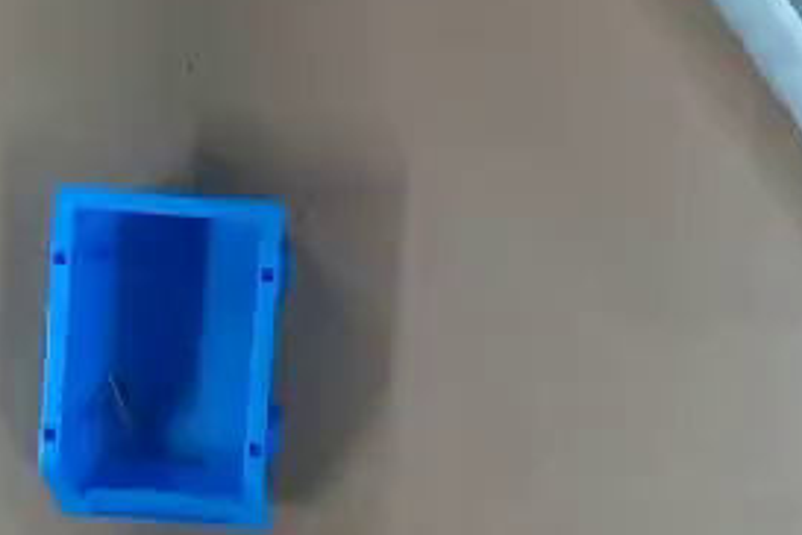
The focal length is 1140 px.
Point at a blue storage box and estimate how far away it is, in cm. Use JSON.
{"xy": [160, 424], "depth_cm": 64.2}
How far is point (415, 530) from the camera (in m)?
0.646
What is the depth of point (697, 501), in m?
0.647
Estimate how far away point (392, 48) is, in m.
0.629
